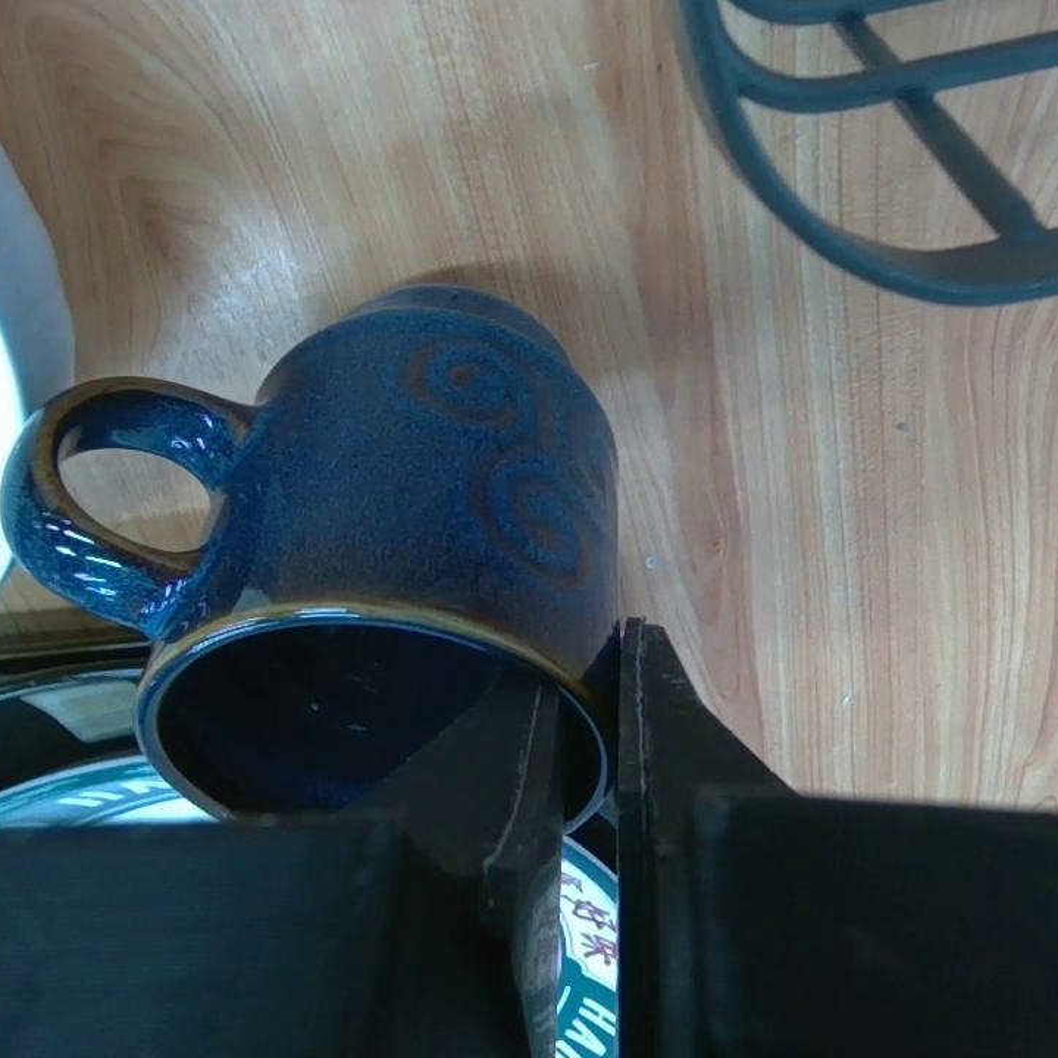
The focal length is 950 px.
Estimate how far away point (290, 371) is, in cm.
13.4
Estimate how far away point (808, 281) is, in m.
0.192
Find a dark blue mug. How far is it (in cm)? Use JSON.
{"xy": [398, 578], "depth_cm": 10.4}
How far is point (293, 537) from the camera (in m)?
0.108
